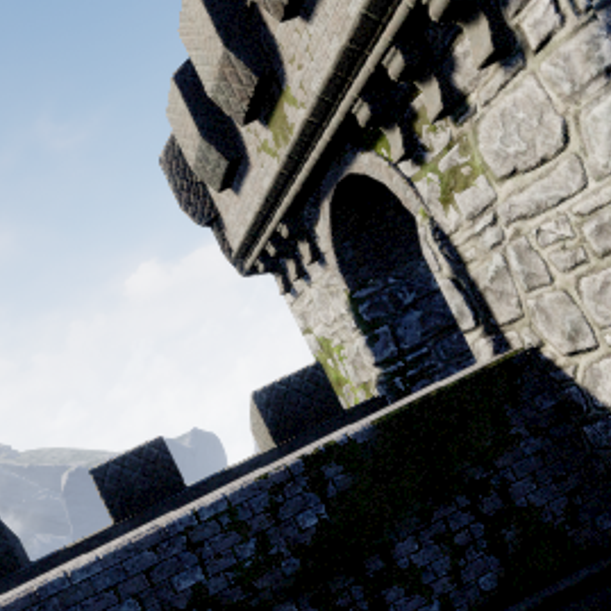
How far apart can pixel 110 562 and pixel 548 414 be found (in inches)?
203

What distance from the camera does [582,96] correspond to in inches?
280

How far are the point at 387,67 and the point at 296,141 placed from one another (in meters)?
2.50

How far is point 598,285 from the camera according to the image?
770 cm

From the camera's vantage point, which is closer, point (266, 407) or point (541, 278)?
point (541, 278)

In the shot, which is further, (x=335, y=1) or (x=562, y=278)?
(x=335, y=1)

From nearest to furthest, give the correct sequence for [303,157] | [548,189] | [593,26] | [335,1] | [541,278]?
[593,26] < [548,189] < [541,278] < [335,1] < [303,157]

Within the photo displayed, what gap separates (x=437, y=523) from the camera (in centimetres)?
809

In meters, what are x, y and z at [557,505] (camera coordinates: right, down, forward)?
(2.73, 2.28, 8.49)

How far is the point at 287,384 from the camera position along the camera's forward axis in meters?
12.4

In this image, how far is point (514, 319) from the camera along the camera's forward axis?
9038mm

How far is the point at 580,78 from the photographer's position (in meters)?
7.06

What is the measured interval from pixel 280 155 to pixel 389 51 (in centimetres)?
346

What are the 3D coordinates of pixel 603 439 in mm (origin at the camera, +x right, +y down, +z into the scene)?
(3102, 1523, 8436)

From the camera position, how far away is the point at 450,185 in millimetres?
9172

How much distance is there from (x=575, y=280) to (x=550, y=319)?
66cm

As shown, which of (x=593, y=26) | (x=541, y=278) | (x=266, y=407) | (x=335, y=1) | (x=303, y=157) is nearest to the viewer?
(x=593, y=26)

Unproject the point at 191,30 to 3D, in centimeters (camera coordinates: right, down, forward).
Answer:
(-180, -395, 1156)

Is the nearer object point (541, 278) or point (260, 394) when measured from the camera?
point (541, 278)

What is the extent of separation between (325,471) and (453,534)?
1571mm

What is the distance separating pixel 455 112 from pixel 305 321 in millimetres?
7076

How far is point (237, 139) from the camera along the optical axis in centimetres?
1317

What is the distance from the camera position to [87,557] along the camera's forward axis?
284 inches
